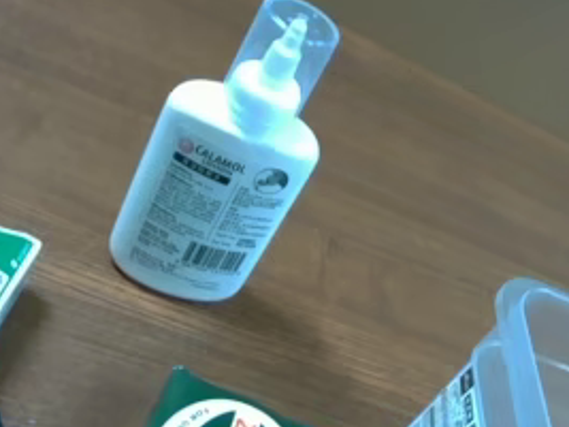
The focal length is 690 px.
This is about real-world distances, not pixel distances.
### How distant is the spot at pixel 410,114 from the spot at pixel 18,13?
29.0cm

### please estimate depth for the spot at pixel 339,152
46.3cm

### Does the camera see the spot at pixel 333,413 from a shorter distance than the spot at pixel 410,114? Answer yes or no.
yes

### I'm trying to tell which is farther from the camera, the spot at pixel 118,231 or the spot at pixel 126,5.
the spot at pixel 126,5

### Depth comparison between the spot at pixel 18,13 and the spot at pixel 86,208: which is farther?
the spot at pixel 18,13

